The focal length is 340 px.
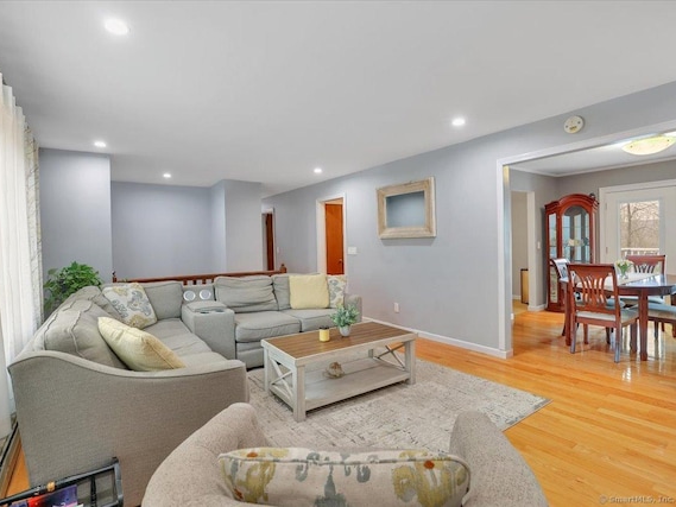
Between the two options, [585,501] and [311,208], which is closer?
[585,501]

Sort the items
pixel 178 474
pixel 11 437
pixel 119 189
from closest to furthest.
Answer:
pixel 178 474
pixel 11 437
pixel 119 189

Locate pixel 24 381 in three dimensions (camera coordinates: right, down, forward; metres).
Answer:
(-1.25, 0.51, 1.31)

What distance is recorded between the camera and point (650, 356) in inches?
145

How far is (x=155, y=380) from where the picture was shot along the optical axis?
1513 mm

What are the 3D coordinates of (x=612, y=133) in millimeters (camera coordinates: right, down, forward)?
(2270, -996, 2922)

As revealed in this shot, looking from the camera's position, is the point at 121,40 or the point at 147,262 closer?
the point at 121,40

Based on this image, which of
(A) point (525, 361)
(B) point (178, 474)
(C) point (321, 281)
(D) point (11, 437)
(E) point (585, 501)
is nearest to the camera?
(B) point (178, 474)

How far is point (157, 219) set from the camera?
241 inches

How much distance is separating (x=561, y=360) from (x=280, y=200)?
18.7ft

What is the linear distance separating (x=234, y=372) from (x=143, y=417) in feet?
1.39

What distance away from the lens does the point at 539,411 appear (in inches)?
101

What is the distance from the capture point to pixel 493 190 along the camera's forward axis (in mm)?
3773

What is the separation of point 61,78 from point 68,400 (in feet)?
7.02

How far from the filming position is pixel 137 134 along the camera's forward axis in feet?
11.1

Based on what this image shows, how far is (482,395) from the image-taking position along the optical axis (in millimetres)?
2802

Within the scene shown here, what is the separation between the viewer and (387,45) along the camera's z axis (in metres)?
2.02

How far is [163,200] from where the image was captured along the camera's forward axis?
6.17 m

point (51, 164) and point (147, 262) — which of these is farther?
point (147, 262)

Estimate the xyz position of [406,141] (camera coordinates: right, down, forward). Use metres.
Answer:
(0.79, -1.30, 4.01)

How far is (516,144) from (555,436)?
8.77ft

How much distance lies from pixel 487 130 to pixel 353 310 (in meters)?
2.39

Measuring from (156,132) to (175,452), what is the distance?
11.2 ft
